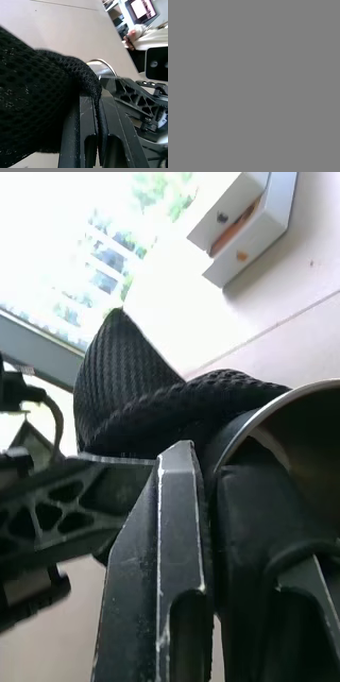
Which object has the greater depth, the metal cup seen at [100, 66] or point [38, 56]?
The metal cup seen at [100, 66].
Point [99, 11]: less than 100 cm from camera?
Yes.
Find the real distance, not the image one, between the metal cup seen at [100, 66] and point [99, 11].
45.4 cm.
